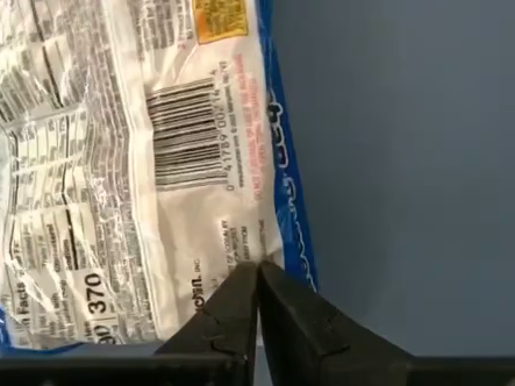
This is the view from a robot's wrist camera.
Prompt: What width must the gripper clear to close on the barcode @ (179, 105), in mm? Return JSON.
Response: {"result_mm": 18}

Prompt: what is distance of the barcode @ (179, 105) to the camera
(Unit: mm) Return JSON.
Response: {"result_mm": 100}

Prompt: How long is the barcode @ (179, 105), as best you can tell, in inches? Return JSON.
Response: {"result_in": 1.1}

